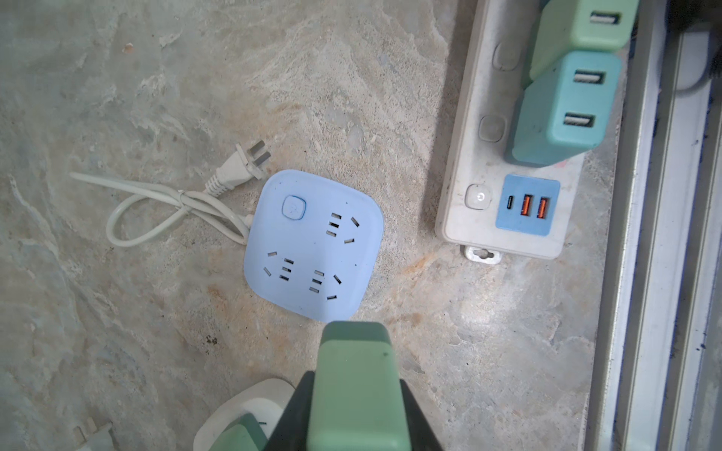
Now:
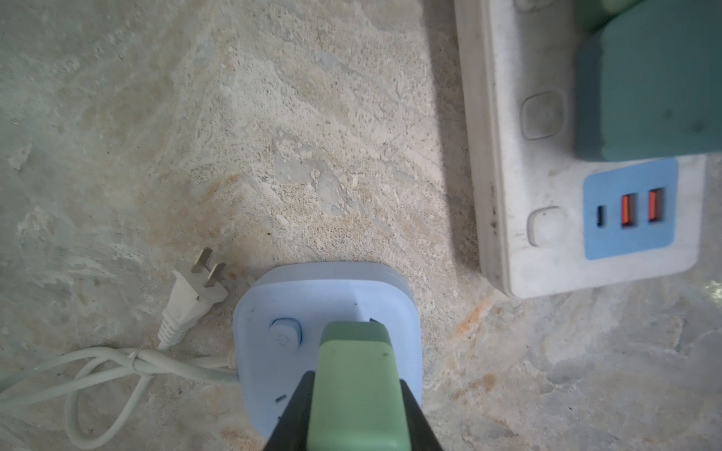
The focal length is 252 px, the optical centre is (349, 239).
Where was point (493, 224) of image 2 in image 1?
[447, 187]
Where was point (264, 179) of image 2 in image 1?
[316, 115]
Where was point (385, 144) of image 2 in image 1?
[400, 123]
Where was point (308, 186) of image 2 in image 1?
[343, 130]
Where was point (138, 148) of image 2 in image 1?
[246, 64]
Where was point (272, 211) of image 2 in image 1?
[313, 137]
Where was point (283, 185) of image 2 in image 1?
[327, 123]
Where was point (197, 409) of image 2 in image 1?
[199, 261]
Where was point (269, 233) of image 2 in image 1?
[305, 151]
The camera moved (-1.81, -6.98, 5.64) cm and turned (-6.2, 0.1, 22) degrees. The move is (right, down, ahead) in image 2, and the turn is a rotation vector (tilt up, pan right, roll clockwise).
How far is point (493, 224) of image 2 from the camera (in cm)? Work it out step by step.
In image 1: (447, 187)
Lens distortion: small
Corrected for the turn = (447, 187) rotated by (6.2, -0.1, -22) degrees = (417, 124)
Parallax in y = 124 - 224 = -100 px
Pixels from centre = 124 - 239 = -115 px
Depth = (focal length * move down - pixels from centre * move ahead) / parallax = (252 * (-6.98) - (-115) * 5.64) / (-100) = (-1758.96 - (-648.6)) / (-100) = -1110.36 / (-100) = 11.1 cm
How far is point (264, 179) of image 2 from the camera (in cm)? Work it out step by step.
In image 1: (316, 115)
Lens distortion: small, but non-square pixels can throw off triangulation
Depth ~ 14.2 cm
